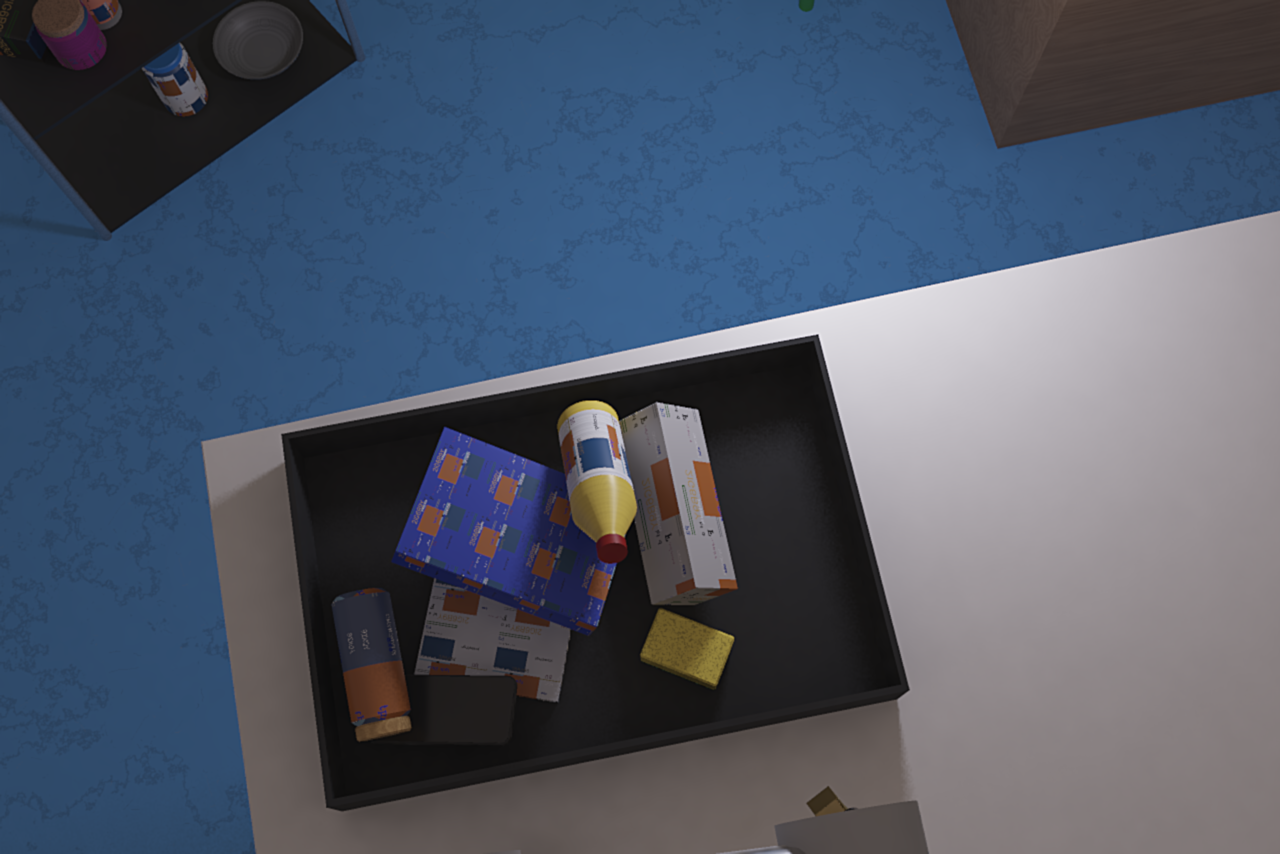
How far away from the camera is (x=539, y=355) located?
2.340m

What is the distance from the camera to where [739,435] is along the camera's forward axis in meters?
1.577

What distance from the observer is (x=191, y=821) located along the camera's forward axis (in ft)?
6.905

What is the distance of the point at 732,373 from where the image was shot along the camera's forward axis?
158.5 centimetres

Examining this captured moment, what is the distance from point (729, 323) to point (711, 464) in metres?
0.823

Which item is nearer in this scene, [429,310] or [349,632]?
[349,632]

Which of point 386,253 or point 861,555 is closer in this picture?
point 861,555

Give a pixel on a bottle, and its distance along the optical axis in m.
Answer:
(597, 476), 1.405 m

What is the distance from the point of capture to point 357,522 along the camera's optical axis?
1.548 meters

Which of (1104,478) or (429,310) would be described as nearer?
(1104,478)

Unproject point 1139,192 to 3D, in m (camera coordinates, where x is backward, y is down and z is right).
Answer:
(-2.430, -0.412, 0.877)

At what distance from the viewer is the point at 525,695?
4.843 feet

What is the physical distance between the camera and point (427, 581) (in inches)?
60.08

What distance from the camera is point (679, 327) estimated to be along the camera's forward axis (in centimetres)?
235.5

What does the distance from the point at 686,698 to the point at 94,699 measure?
3.731 feet

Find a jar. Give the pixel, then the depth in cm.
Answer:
(371, 663), 140.5 cm

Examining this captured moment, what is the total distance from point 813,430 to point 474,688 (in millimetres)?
476

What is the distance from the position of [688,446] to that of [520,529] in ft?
0.676

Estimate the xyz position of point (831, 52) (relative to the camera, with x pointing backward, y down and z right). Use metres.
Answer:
(-2.523, -0.682, 0.349)
